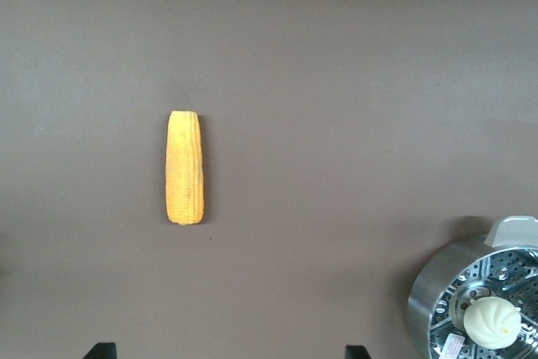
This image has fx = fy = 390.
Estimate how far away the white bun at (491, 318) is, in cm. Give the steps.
Physical span ≈ 8.1 cm
Opposite edges: (491, 296), (491, 350)
Span in the image = 350 − 296 = 54 px
Distance = focal length × physical span / span in the image = 390 × 8.1 / 54 = 58.5 cm
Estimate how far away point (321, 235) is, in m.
0.58
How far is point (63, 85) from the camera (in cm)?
53.4
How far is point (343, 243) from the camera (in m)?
0.59
